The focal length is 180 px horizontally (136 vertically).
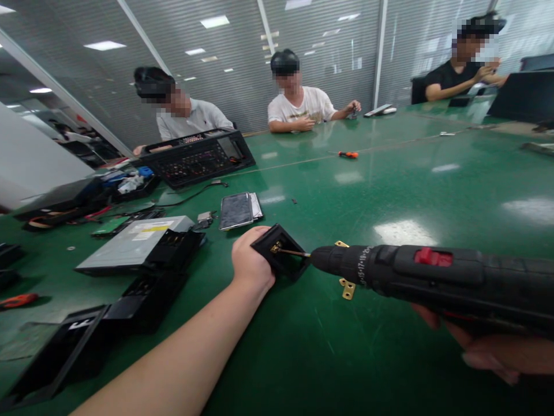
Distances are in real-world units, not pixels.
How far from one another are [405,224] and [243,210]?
1.164 feet

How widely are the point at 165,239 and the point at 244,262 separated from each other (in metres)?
0.215

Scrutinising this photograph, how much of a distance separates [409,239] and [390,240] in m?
0.034

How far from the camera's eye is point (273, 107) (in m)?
1.400

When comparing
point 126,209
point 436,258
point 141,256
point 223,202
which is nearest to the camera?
point 436,258

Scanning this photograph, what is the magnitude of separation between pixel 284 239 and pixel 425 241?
234 millimetres

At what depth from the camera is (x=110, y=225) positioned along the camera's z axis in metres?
0.586

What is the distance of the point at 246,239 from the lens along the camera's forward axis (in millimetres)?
251

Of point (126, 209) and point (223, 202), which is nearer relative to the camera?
point (223, 202)

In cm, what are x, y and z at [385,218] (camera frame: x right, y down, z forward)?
(22.2, 2.8, 34.1)

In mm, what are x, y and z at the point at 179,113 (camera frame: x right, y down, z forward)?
(-603, -787, 1270)

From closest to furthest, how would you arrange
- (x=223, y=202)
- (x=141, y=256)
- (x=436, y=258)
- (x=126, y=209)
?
(x=436, y=258)
(x=141, y=256)
(x=223, y=202)
(x=126, y=209)

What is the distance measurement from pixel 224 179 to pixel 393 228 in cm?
64.3

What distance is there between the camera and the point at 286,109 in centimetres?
143.7

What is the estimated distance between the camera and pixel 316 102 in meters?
1.404

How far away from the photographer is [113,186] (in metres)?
0.872

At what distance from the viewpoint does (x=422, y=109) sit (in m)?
1.340

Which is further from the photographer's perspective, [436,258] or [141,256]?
[141,256]

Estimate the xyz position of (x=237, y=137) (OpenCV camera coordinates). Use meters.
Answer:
(-0.145, -0.356, 0.730)

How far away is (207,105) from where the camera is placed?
142.8 cm

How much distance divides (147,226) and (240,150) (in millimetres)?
531

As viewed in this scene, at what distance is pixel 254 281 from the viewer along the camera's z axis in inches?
8.93
